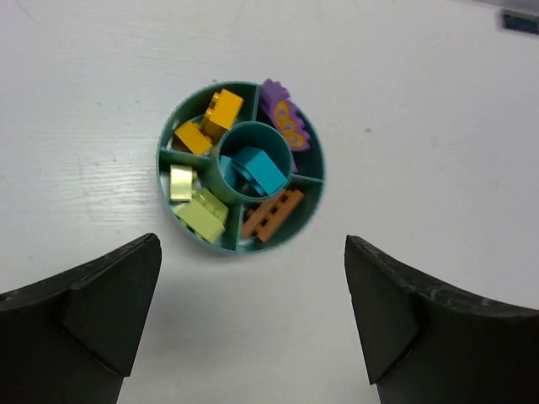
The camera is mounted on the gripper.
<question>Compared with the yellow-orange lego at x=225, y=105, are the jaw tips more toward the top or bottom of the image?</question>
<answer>Bottom</answer>
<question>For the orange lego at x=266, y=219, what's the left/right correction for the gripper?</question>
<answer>0.8 cm right</answer>
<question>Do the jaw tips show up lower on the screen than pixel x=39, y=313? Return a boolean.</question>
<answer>False</answer>
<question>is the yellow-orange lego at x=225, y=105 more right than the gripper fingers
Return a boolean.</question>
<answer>False</answer>
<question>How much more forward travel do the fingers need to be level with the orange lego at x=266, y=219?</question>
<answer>11.2 cm</answer>
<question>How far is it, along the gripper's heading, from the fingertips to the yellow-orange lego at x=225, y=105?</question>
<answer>16.1 cm</answer>
